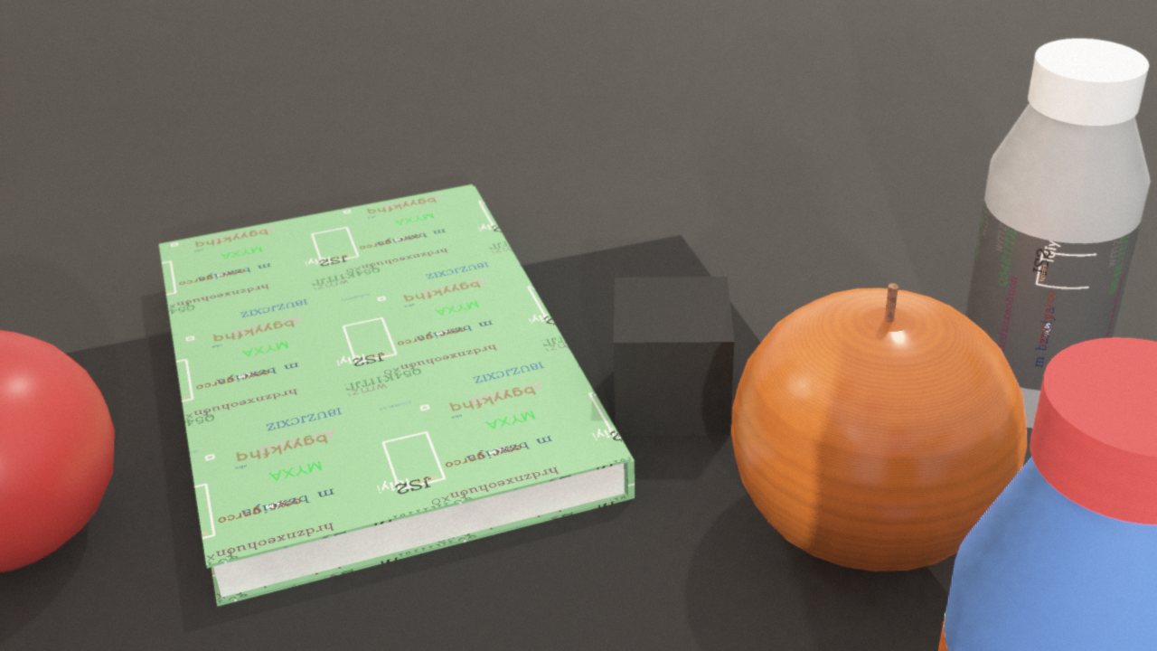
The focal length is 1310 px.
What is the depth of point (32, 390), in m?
0.349
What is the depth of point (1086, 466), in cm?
19.5
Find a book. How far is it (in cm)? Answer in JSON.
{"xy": [375, 391], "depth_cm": 41.2}
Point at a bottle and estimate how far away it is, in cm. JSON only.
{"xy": [1062, 209], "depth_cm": 37.1}
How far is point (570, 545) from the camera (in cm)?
37.5
